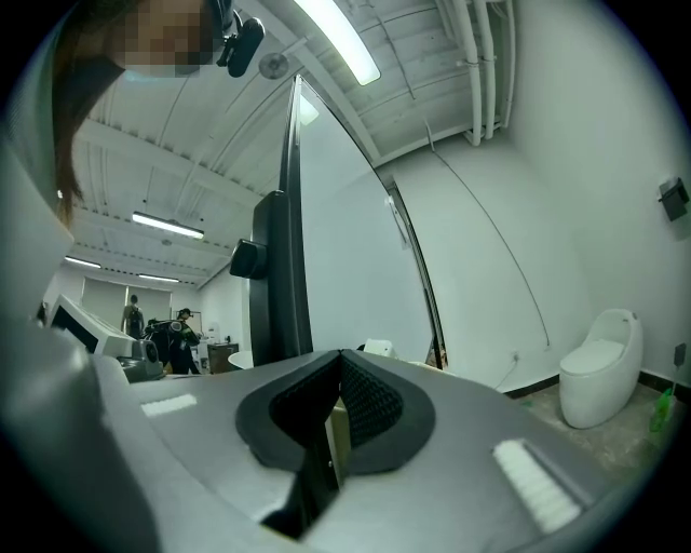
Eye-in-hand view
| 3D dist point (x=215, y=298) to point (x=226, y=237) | 6.3 ft |
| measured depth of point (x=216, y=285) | 11.5 ft |
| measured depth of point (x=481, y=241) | 3.6 ft |
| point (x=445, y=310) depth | 3.8 ft |
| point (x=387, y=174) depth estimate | 5.4 ft |
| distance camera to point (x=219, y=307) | 10.6 ft |
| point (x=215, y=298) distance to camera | 11.3 ft |
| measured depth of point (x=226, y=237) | 8.4 ft |
